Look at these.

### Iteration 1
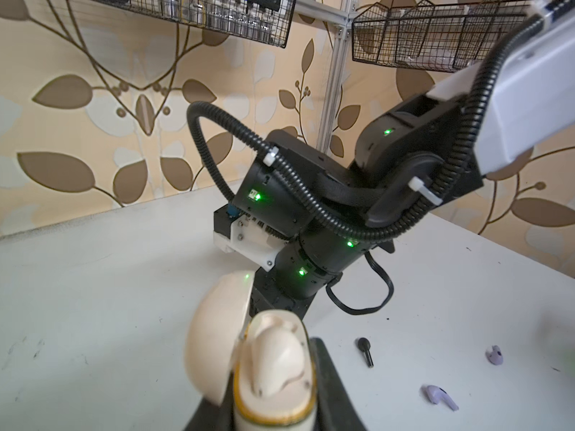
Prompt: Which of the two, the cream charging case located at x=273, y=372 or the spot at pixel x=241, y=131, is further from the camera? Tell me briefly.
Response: The spot at pixel x=241, y=131 sits farther back.

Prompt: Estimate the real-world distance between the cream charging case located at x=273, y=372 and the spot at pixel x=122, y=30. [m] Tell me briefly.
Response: My estimate is 0.584 m.

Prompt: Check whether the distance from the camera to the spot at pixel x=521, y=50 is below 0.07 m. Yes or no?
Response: no


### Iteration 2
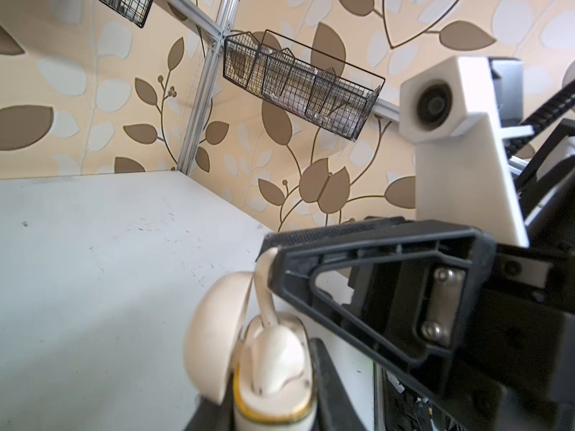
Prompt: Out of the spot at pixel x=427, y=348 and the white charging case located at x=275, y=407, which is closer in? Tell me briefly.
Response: The white charging case located at x=275, y=407 is closer.

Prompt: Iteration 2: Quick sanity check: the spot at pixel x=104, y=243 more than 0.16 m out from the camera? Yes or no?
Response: yes

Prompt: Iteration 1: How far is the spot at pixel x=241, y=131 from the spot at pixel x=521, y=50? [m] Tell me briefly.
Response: I get 0.173 m.

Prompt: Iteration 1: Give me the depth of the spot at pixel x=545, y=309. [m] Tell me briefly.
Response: Roughly 0.424 m.

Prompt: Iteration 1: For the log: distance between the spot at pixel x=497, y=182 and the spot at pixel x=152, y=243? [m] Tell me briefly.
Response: I get 0.785 m.

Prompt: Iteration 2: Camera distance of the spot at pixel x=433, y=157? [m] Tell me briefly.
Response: Somewhere near 0.131 m.

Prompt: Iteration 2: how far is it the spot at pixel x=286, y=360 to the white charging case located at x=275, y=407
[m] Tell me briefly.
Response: Best guess: 0.010 m.

